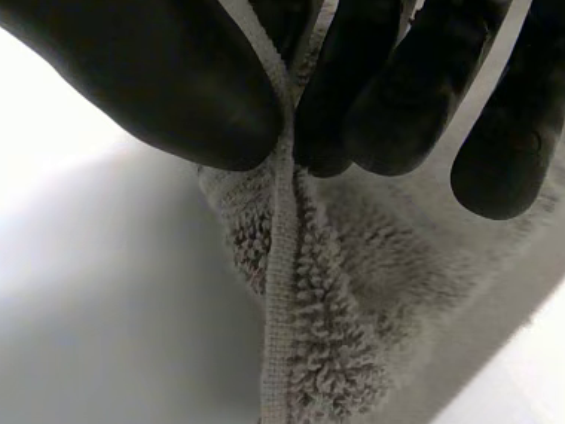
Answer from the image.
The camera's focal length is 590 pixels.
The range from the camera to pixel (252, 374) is 5.7 in.
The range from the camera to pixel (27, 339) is 5.1 in.
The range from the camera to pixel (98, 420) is 4.9 in.
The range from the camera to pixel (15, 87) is 6.6 in.
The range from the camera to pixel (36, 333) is 5.1 in.
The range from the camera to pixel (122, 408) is 5.0 in.
